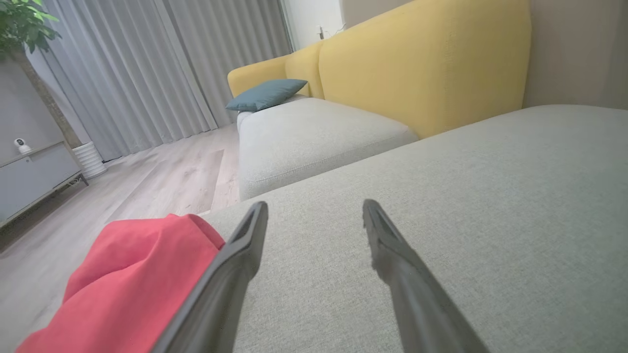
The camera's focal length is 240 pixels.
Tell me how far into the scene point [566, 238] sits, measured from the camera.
0.22 metres
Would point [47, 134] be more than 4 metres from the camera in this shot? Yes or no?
No
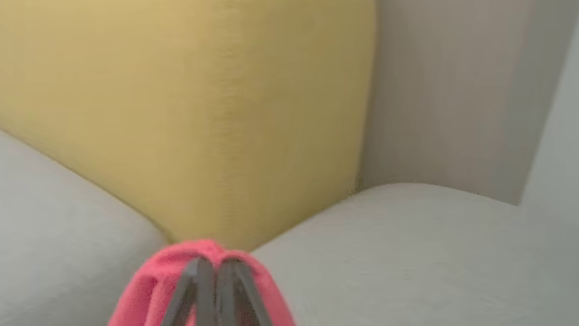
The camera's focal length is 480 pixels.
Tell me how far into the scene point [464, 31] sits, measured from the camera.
0.67 metres
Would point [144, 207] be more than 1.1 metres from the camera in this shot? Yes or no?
No
